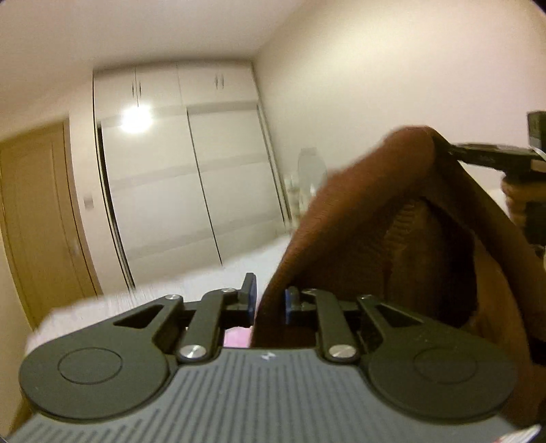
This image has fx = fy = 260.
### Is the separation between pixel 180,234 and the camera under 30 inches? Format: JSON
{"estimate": false}

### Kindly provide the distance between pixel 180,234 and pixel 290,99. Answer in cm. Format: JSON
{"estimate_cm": 163.6}

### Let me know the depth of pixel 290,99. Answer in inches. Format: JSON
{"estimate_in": 89.7}

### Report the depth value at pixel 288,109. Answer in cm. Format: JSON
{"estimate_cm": 234.3}

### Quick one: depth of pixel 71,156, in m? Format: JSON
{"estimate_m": 1.661}

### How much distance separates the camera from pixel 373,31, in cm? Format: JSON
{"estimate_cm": 134.6}

